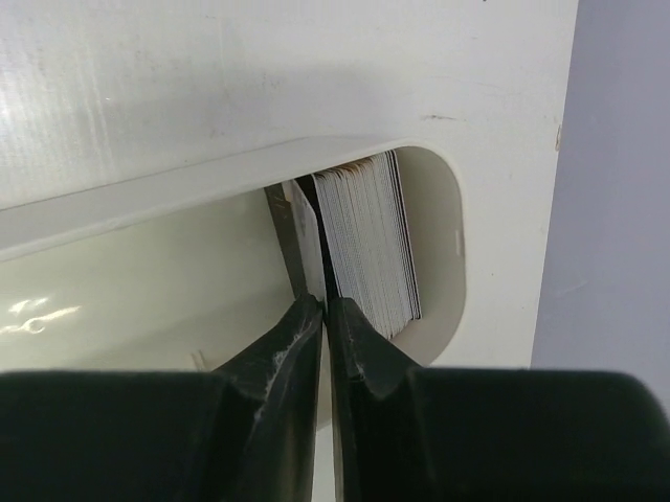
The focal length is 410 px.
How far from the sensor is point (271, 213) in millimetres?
208

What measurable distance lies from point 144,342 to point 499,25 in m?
0.276

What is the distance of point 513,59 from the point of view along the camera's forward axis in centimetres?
26.8

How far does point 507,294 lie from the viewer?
33.5 centimetres

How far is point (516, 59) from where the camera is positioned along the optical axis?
0.882ft

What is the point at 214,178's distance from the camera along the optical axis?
0.169 meters

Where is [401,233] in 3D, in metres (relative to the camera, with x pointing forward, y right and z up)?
(0.178, 0.030, 0.006)

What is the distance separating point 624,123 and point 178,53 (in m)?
0.307

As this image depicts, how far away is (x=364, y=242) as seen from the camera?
16.6 centimetres

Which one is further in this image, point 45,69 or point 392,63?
point 392,63

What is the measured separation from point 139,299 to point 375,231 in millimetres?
113

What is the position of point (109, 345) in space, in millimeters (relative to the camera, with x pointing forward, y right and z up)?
(188, -103, -45)

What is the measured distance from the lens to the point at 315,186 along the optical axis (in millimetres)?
150

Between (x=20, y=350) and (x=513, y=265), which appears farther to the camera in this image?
(x=513, y=265)

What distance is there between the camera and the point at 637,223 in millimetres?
303

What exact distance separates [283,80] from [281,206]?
6.3 centimetres

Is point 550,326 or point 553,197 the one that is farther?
point 550,326
